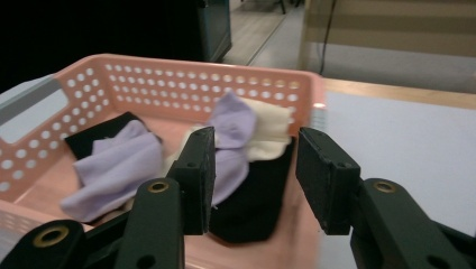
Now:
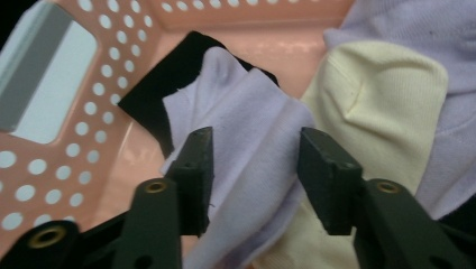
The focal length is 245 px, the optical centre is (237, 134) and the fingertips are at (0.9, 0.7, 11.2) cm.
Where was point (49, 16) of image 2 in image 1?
[48, 83]
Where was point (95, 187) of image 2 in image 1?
[21, 184]
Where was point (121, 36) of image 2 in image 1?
[84, 104]
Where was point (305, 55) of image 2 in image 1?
[182, 134]
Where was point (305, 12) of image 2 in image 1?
[189, 115]
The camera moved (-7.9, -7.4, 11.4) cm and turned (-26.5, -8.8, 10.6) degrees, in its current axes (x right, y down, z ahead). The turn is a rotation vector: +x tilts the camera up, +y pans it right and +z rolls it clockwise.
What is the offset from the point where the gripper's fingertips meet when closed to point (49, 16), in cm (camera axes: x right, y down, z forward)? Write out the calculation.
Same point in image 1: (48, 83)
Lens distortion: small, but the parallax is too slight for a reliable depth
Depth by eye ≈ 13.9 cm
Right of the camera ≈ -10.8 cm
Down from the camera ≈ -6.8 cm
Offset = (right, down, depth) − fingertips = (-10.8, -6.8, 13.9) − (0.9, 0.7, 11.2) = (-11.7, -7.5, 2.7) cm
Would closing now pinch that exact spot? no
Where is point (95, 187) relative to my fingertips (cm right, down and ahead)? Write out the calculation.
Same point in image 1: (21, 184)
Lens distortion: small
With the camera's turn undone = (21, 184) rotated by (26.5, 8.8, -10.6) degrees = (84, 101)
Shift in y = 101 − 187 = -86 px
Pixels from centre = 101 − 134 = -33 px
Depth = (focal length × move down − pixels from centre × move ahead) ÷ shift = (245 × (-7.4) − (-33) × 11.4) ÷ (-86) = (-1813 − (-376.2)) ÷ (-86) = -1436.8 ÷ (-86) = 16.7 cm
Right of the camera = (x − centre x) × depth ÷ focal length = (95 − 237) × 16.7 ÷ 245 = -9.7 cm
Down from the camera = (y − centre y) × depth ÷ focal length = (187 − 134) × 16.7 ÷ 245 = 3.6 cm
Offset = (right, down, depth) − fingertips = (-9.7, 3.6, 16.7) − (0.9, 0.7, 11.2) = (-10.6, 2.9, 5.5) cm
Would closing now pinch that exact spot? no
